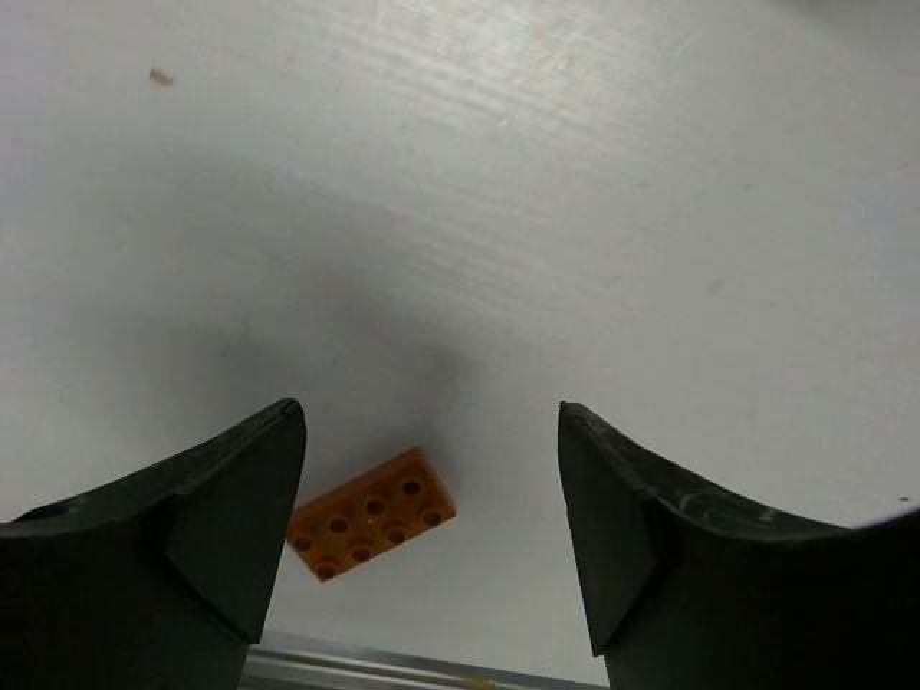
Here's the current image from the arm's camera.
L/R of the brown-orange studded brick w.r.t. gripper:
Left
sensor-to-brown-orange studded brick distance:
217mm
